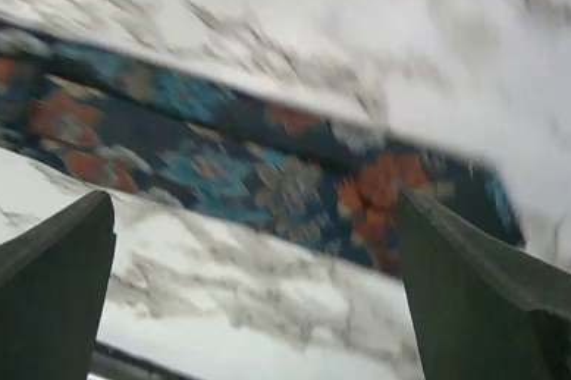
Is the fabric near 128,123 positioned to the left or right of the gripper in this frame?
left
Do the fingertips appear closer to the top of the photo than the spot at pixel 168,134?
no
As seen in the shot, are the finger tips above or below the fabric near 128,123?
below
